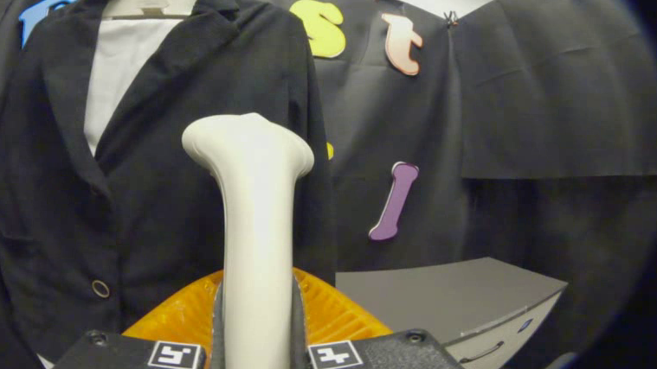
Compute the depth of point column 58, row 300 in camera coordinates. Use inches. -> approx. 6.0 inches
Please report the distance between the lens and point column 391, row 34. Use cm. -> approx. 84.2 centimetres
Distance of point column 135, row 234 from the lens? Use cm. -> approx. 20.3 centimetres
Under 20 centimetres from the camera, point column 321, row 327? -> yep
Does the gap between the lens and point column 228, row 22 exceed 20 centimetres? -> yep
